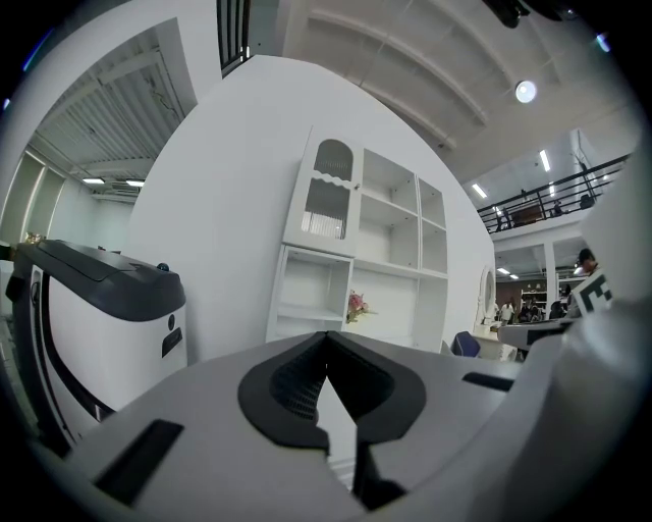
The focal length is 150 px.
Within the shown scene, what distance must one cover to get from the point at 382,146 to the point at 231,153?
119.3cm

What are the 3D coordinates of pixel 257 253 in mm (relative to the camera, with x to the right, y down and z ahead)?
(-343, -28, 751)

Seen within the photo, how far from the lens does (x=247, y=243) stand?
2.433 ft

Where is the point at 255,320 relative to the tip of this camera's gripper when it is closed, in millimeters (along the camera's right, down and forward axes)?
(-356, 259, 598)

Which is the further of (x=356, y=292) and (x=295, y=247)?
(x=356, y=292)

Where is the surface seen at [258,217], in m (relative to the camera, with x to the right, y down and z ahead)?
(-0.353, -0.221, 0.772)

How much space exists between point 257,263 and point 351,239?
18.98 inches

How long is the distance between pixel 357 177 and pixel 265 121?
843mm

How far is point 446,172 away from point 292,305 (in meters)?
2.21

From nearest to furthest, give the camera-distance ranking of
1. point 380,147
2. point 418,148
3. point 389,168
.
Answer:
point 389,168, point 380,147, point 418,148

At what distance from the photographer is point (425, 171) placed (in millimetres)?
1268

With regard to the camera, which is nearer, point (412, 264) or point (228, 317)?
point (228, 317)

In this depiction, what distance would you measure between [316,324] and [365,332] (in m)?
0.32

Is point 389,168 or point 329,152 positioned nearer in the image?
point 329,152

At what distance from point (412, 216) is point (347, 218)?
446mm

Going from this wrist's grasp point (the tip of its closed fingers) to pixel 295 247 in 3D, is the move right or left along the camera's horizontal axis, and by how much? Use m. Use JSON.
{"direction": "left", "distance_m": 0.114}

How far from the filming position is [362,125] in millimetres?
1102

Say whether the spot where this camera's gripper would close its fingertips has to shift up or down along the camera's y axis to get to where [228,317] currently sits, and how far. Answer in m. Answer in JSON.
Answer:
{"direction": "down", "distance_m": 0.241}

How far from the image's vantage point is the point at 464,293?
4.066ft

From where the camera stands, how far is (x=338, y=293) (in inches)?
26.87

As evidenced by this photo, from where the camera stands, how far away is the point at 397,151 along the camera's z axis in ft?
3.88

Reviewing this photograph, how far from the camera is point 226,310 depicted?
2.209ft

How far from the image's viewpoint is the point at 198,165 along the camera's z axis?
68.8 cm

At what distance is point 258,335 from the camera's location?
2.299 ft

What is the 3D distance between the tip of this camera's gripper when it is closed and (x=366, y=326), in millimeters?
888

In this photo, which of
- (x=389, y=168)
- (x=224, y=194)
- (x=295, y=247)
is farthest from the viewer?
(x=389, y=168)

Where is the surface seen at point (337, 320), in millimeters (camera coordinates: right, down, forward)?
(53, 244, 581)
